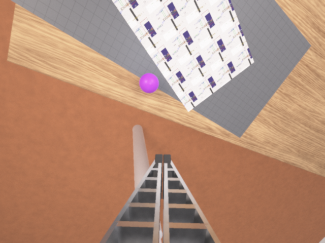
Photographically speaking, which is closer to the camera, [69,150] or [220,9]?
[220,9]

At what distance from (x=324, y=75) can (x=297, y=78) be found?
96 millimetres

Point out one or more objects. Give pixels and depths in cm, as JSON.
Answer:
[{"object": "ball", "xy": [149, 83], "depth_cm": 30.7}]

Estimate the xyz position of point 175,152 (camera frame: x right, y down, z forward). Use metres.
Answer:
(0.141, 0.326, 1.556)

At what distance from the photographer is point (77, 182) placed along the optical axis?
4.748 feet

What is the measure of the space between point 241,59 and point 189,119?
19.9 cm

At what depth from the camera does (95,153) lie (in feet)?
4.527

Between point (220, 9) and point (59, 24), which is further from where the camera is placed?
point (220, 9)

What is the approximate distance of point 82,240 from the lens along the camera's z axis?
1.726m

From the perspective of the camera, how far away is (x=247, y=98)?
416 millimetres

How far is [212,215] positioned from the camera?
204.6cm

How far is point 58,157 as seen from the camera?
52.09 inches

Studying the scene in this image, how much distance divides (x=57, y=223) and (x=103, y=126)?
1.215 meters

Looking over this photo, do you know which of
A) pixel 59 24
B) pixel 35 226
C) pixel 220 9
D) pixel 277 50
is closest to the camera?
pixel 59 24

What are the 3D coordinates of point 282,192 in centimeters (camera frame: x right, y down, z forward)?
(175.7, 104.4, 217.8)

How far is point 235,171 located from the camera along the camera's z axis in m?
1.828

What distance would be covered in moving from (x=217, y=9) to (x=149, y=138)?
1208 millimetres

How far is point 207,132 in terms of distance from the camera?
0.430m
